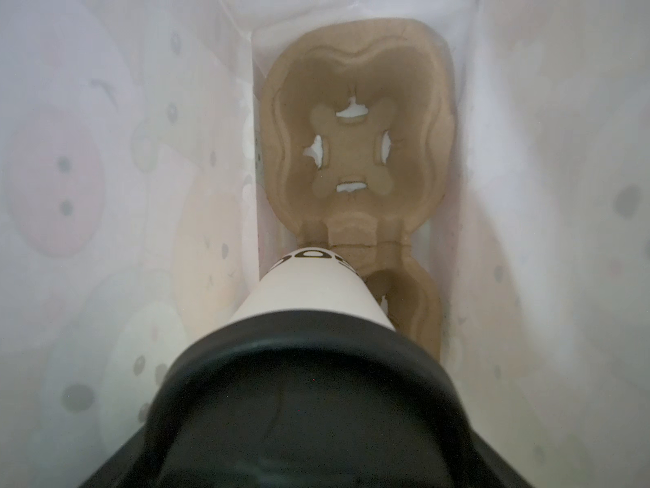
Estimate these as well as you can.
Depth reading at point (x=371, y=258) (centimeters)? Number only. 17.5
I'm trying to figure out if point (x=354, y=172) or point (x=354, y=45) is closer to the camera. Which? point (x=354, y=45)
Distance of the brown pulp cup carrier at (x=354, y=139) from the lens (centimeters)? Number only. 17.6
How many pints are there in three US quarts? There are six US pints in three US quarts.
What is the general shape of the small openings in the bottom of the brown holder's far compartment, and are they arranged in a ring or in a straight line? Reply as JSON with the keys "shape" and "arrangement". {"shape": "slot", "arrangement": "ring"}
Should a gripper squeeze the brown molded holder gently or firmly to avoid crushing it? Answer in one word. Gently
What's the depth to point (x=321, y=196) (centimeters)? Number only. 18.2
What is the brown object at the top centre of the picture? A molded pulp cup carrier
